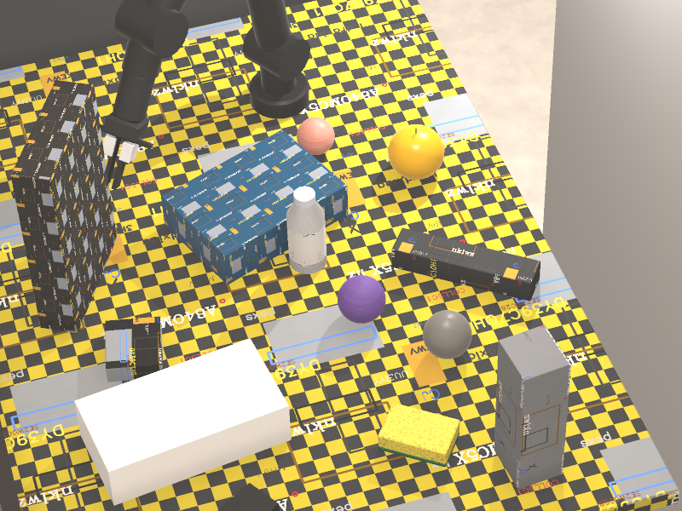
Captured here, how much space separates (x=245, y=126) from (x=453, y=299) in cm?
47.5

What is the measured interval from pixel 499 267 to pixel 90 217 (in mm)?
572

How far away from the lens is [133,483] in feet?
8.884

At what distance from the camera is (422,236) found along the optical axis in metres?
2.989

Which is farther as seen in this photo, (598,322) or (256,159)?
(598,322)

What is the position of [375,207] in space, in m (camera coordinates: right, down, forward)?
(0.050, -0.070, 3.085)

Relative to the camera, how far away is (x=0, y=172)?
3158 mm

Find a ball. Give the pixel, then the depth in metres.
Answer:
(361, 299), 2.881 metres

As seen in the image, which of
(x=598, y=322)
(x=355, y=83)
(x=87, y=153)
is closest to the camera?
(x=87, y=153)

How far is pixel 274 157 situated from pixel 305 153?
0.046 meters

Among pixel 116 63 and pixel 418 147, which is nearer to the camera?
pixel 418 147

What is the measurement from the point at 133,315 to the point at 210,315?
0.107 meters

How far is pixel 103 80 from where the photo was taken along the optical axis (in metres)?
3.295

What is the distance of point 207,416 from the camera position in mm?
2729

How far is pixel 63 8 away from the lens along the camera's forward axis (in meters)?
3.270

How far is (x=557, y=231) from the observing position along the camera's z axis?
12.868 ft

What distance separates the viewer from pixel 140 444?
269.9 centimetres

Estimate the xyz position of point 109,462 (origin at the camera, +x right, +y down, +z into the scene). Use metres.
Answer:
(-0.294, 0.262, 2.681)
